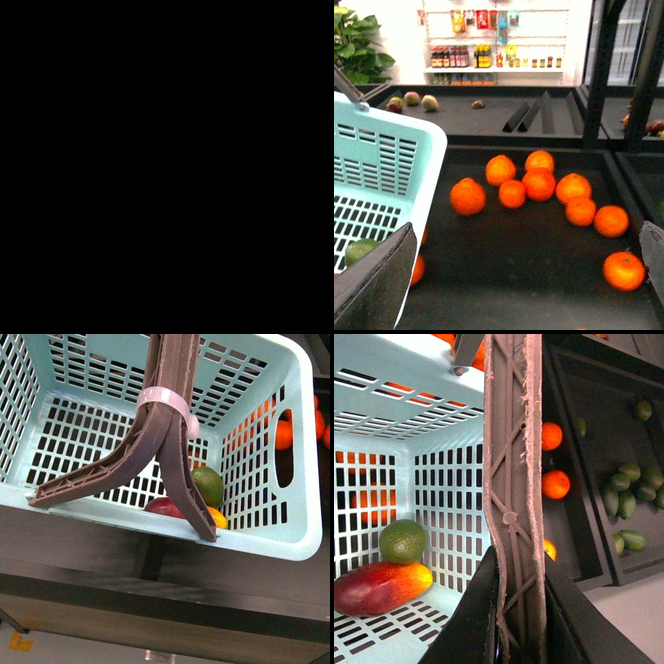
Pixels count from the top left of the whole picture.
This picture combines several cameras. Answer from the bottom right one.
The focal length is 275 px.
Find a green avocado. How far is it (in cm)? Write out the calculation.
Pixel: (401, 541)
Edge pixels: (379, 542), (425, 542)
Span in the image = 425 - 379 = 46 px
Actual span ≈ 5.5 cm
Depth = focal length × actual span / span in the image = 275 × 5.5 / 46 = 32.9 cm
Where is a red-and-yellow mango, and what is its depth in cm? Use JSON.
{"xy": [379, 587], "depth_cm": 30.2}
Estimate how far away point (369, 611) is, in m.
0.297
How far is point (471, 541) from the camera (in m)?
0.321
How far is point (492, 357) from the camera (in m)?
0.080
